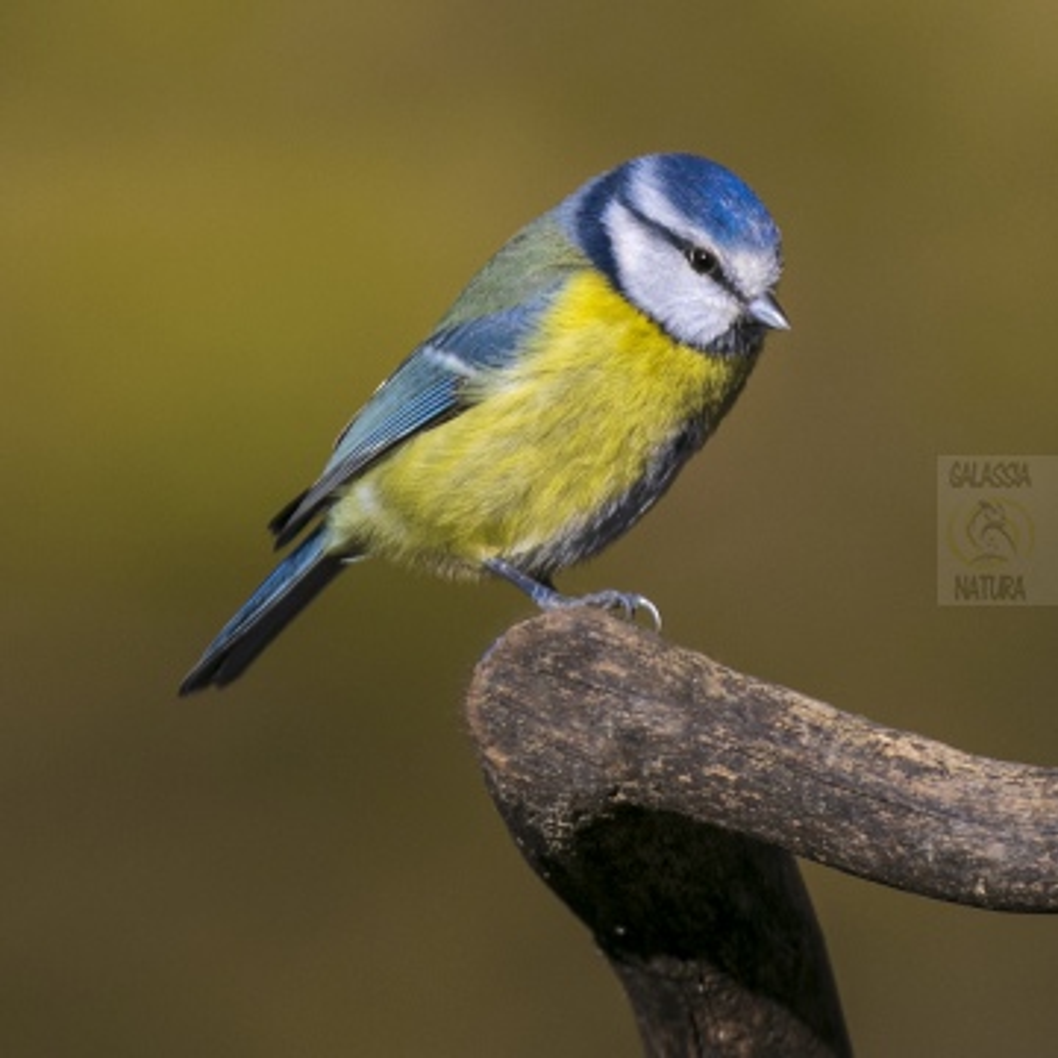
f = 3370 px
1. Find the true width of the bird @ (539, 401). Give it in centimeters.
5 cm
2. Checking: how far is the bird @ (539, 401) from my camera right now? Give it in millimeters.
457 mm
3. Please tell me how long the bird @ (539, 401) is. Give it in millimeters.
104 mm
